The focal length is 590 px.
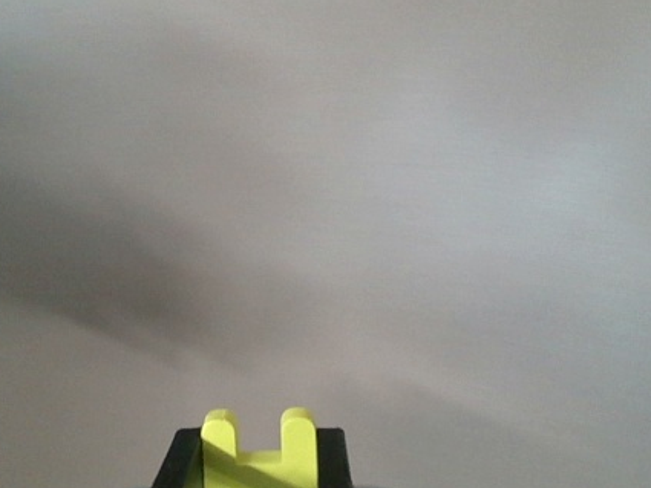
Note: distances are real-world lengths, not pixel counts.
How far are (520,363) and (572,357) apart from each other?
2.3 centimetres

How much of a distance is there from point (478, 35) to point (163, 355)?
0.604ft

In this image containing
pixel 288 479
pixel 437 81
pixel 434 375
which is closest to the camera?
pixel 288 479

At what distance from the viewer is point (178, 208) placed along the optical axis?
240 millimetres

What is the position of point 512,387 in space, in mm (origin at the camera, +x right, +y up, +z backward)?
(81, -63, -262)

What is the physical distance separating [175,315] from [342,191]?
87 millimetres

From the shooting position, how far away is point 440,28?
9.25 inches

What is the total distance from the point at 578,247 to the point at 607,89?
0.065m

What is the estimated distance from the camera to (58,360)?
0.809ft

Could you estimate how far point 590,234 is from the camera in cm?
25.3

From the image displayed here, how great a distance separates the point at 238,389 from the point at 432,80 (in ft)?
0.499

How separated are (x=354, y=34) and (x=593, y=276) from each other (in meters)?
0.142

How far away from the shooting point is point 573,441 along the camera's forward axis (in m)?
0.269

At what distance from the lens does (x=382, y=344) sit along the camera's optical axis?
0.255m

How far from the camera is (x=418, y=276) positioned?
251 mm

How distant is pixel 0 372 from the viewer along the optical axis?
0.806ft

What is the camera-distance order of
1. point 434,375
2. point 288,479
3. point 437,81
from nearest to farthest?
point 288,479 → point 437,81 → point 434,375

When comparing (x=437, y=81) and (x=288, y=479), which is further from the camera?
(x=437, y=81)

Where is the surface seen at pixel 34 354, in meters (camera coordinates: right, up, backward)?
(-0.123, -0.047, -0.245)

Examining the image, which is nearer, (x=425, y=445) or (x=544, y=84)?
(x=544, y=84)

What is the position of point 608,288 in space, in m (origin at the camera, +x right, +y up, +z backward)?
(0.121, -0.019, -0.258)

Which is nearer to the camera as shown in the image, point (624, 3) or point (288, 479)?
point (288, 479)

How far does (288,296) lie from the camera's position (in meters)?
0.249
